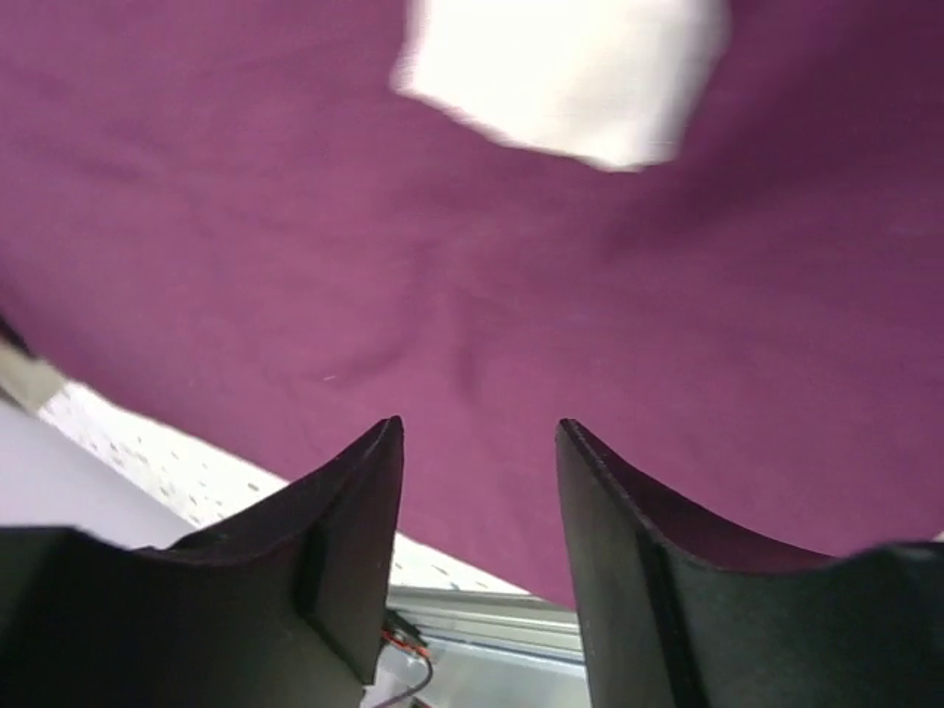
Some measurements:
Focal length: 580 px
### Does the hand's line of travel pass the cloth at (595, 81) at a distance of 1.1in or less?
No

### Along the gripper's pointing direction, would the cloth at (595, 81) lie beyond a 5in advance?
No

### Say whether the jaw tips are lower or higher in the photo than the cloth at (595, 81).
Lower

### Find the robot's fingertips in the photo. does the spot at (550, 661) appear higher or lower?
Lower

